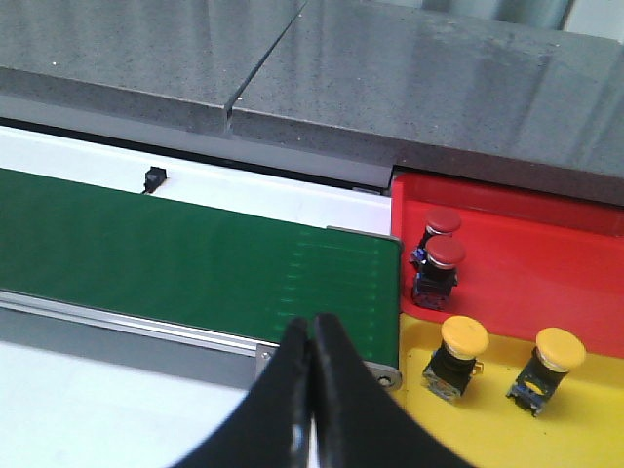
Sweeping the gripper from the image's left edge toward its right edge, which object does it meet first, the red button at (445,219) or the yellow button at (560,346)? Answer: the red button
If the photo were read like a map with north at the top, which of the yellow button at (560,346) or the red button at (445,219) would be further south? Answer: the yellow button
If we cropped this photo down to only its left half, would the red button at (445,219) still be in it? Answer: no
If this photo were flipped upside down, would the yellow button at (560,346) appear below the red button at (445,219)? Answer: no
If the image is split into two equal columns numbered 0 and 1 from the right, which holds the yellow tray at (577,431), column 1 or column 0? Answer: column 0
